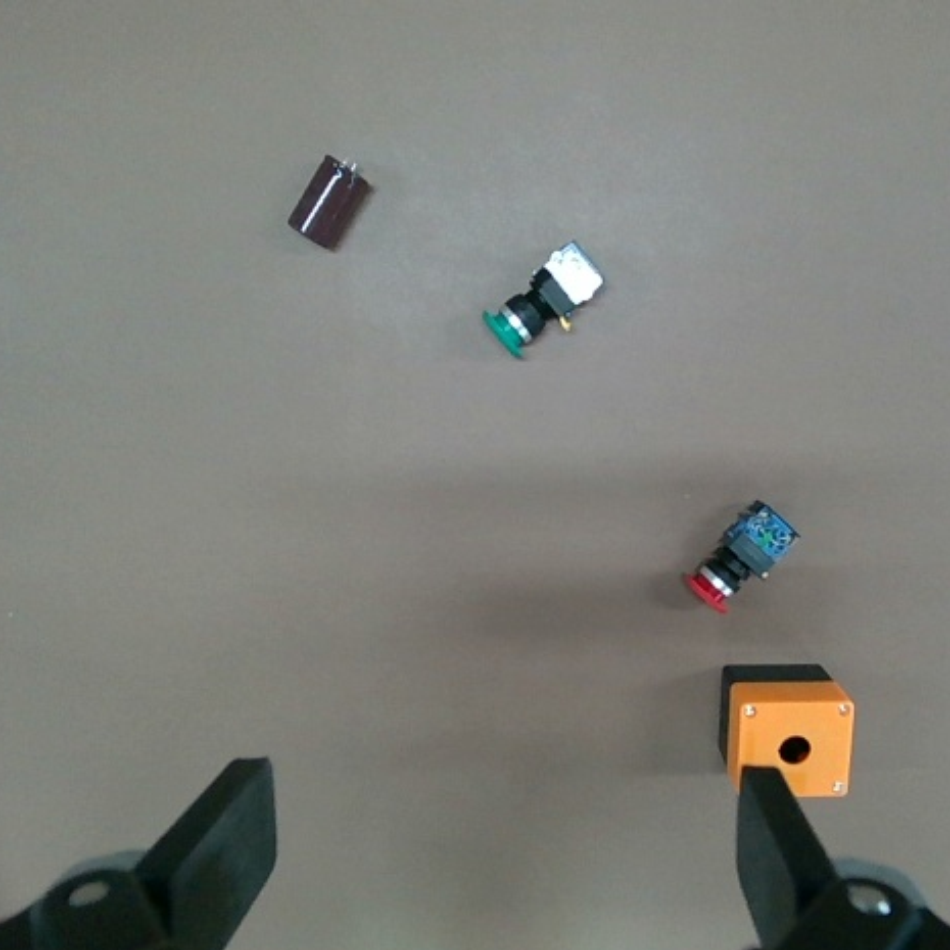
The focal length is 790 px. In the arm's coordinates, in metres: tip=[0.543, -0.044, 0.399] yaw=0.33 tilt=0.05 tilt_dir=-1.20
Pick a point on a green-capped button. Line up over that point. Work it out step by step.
Green-capped button: at (542, 301)
Spot straight below the gripper: (542, 483)
Error right in the image ≈ 0.003 m
Error up in the image ≈ 0.124 m
Image right, in the arm's axes = (cos(yaw), sin(yaw)) = (cos(0.33), sin(0.33)) = (0.946, 0.324)
Image up, in the arm's axes = (-sin(yaw), cos(yaw)) = (-0.324, 0.946)
Move = error right × image right + error up × image up = 0.003 × (0.946, 0.324) + 0.124 × (-0.324, 0.946) = (-0.037, 0.118) m
Target = tip + move = (0.543, -0.044) + (-0.037, 0.118) = (0.506, 0.074) m
Distance to move = √((-0.037)² + 0.118²) = 0.124 m
Already lined up (within 0.02 m)? 0.124 ≥ 0.02, so no
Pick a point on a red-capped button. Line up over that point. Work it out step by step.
Red-capped button: at (734, 562)
Spot straight below the gripper: (542, 483)
Error right in the image ≈ 0.132 m
Error up in the image ≈ -0.055 m
Image right, in the arm's axes = (cos(yaw), sin(yaw)) = (cos(0.33), sin(0.33)) = (0.946, 0.324)
Image up, in the arm's axes = (-sin(yaw), cos(yaw)) = (-0.324, 0.946)
Move = error right × image right + error up × image up = 0.132 × (0.946, 0.324) + (-0.055) × (-0.324, 0.946) = (0.143, -0.009) m
Target = tip + move = (0.543, -0.044) + (0.143, -0.009) = (0.686, -0.053) m
Distance to move = √(0.143² + (-0.009)²) = 0.143 m
Already lined up (within 0.02 m)? 0.143 ≥ 0.02, so no
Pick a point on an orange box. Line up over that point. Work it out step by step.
Orange box: at (789, 730)
Spot straight below the gripper: (542, 483)
Error right in the image ≈ 0.164 m
Error up in the image ≈ -0.162 m
Image right, in the arm's axes = (cos(yaw), sin(yaw)) = (cos(0.33), sin(0.33)) = (0.946, 0.324)
Image up, in the arm's axes = (-sin(yaw), cos(yaw)) = (-0.324, 0.946)
Move = error right × image right + error up × image up = 0.164 × (0.946, 0.324) + (-0.162) × (-0.324, 0.946) = (0.208, -0.100) m
Target = tip + move = (0.543, -0.044) + (0.208, -0.100) = (0.751, -0.144) m
Distance to move = √(0.208² + (-0.100)²) = 0.231 m
Already lined up (within 0.02 m)? 0.231 ≥ 0.02, so no
